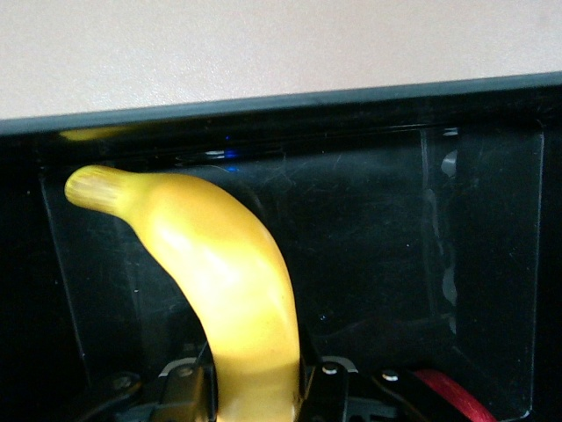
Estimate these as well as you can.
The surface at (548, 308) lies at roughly 22.7 centimetres from the camera.
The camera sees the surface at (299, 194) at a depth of 19.7 centimetres.
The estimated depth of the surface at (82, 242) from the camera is 18.8 centimetres.
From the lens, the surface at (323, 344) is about 22.0 centimetres away.
